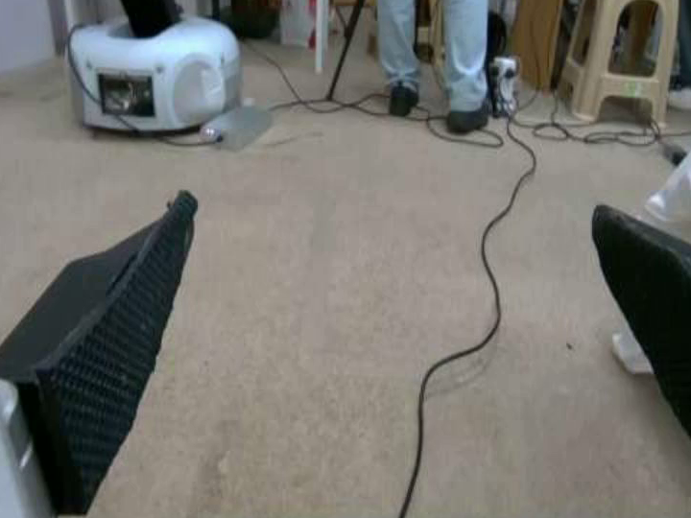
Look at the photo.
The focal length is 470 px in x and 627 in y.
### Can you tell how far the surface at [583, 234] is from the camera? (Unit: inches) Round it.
46 inches

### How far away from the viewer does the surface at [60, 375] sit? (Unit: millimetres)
75 millimetres

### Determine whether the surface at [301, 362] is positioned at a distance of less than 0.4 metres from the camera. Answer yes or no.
No

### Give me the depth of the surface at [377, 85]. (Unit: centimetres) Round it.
215 centimetres

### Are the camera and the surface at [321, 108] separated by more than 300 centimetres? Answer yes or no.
No

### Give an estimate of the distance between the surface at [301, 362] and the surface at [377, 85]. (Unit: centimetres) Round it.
156 centimetres

